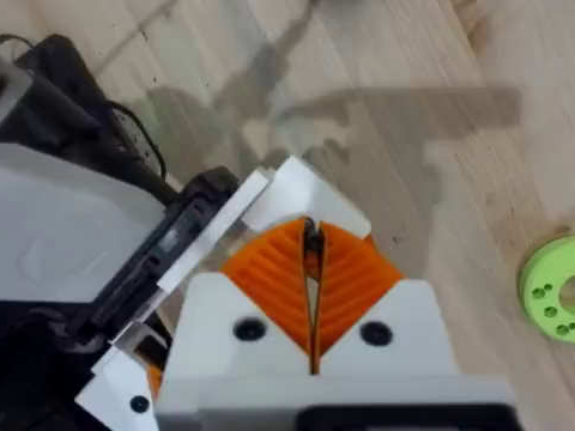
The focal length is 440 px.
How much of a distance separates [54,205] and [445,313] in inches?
12.76

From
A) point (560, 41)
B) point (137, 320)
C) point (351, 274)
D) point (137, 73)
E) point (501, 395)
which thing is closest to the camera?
point (501, 395)

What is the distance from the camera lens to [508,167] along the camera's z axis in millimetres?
342

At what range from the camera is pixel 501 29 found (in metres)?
0.321

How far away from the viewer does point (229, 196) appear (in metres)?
0.200

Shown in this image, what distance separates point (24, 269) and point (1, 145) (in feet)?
0.155

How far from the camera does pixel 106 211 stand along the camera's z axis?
171 millimetres

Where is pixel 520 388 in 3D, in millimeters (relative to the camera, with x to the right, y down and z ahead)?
(206, 153, 383)

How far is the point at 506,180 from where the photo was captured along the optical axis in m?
0.345

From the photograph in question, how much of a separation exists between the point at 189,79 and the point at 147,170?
0.564 ft

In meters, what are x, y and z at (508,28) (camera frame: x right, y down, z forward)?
(0.165, -0.140, 0.320)

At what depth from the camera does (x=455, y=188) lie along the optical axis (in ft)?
1.154

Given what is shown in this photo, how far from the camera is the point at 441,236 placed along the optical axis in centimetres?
36.3

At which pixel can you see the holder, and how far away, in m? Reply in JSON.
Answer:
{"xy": [546, 271], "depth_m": 0.336}

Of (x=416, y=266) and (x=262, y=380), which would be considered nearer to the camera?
(x=262, y=380)

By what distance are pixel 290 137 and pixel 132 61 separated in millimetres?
147

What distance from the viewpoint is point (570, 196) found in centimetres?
34.0

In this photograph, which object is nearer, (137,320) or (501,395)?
(501,395)
